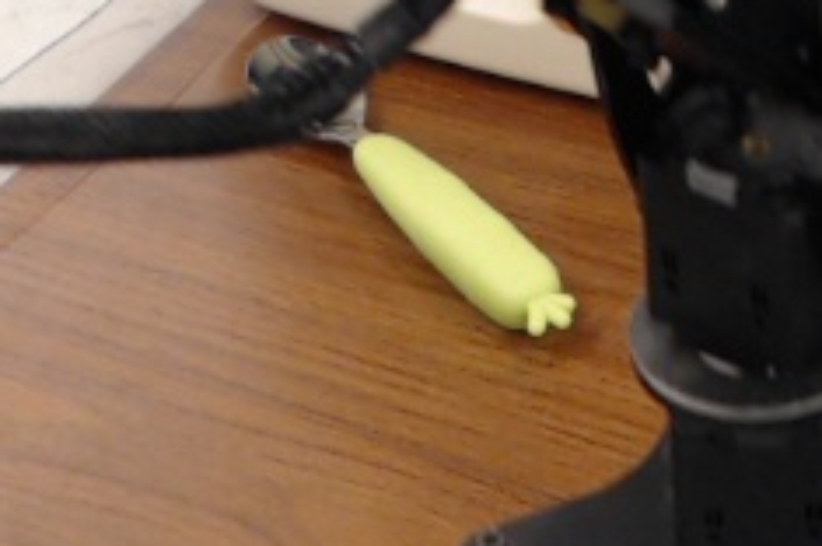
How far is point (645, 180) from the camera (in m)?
0.323
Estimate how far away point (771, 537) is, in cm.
34.8
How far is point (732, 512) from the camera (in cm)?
34.4
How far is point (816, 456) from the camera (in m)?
0.336
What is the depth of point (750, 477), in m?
0.339
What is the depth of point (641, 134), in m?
0.317
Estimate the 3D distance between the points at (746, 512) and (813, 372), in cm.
3.2
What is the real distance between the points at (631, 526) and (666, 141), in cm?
7.9
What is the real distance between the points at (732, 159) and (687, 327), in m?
0.030
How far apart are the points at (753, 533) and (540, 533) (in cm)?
4.0
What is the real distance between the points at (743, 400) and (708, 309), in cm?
1.5
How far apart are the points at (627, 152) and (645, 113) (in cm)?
0.6
